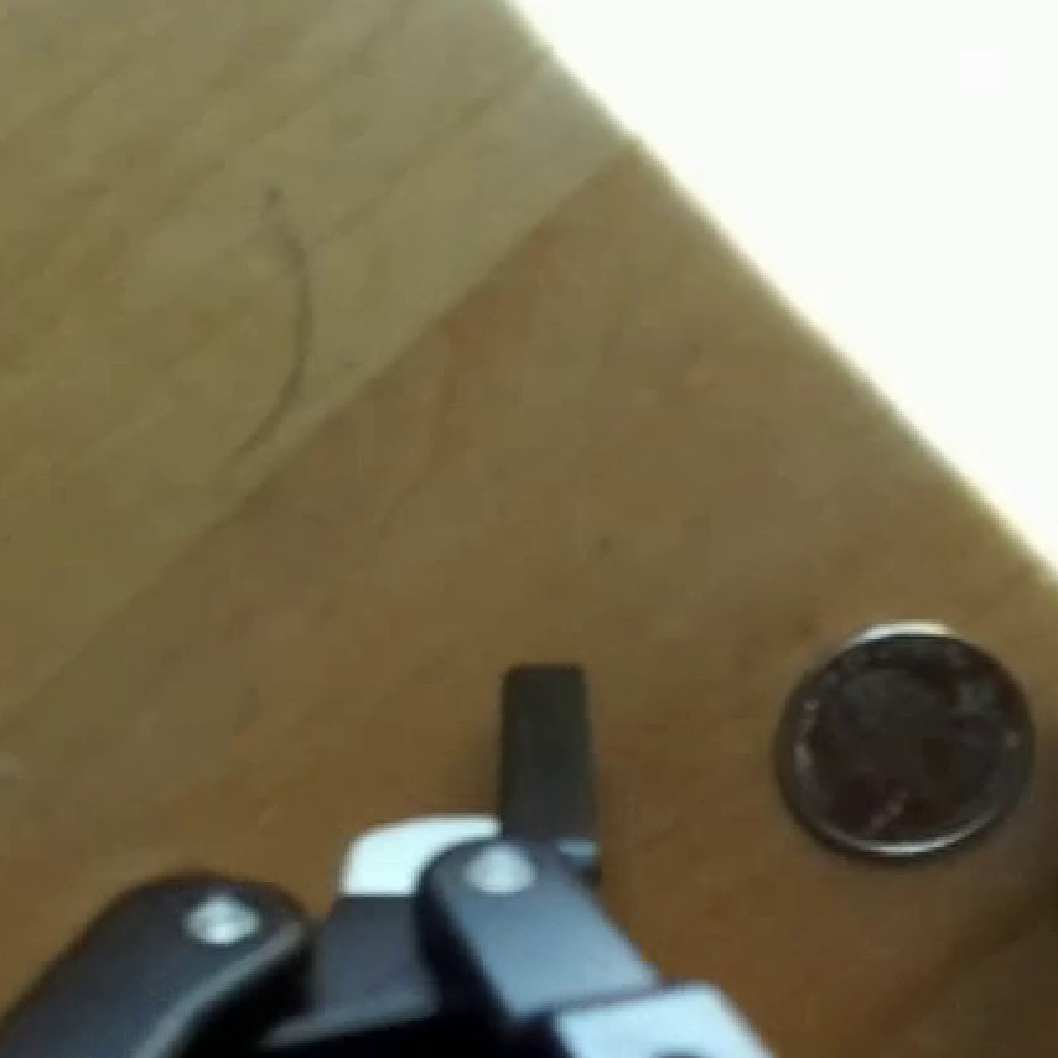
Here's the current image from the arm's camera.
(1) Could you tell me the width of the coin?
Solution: Approximately 24 mm.
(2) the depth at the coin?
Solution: Approximately 175 mm.
